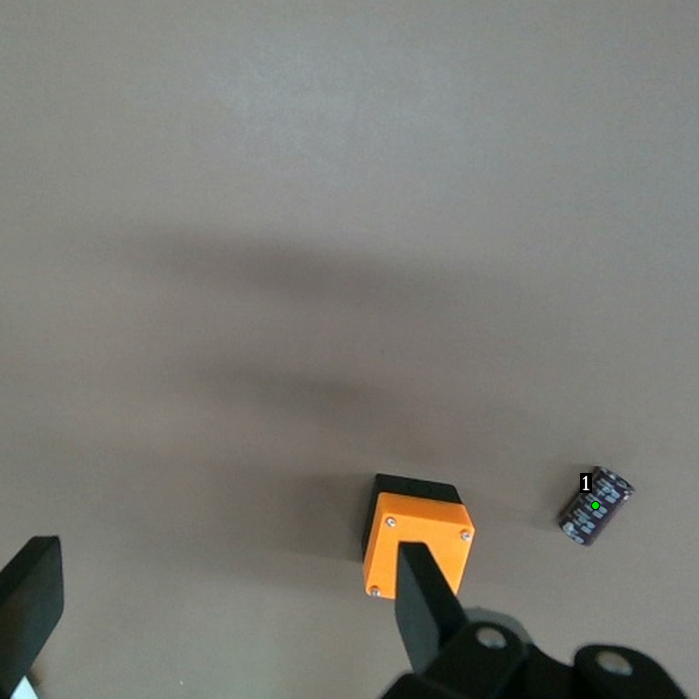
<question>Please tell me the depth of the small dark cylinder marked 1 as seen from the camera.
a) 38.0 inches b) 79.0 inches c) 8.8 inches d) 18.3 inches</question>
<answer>d</answer>
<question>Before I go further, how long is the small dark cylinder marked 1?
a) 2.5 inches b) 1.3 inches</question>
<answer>a</answer>
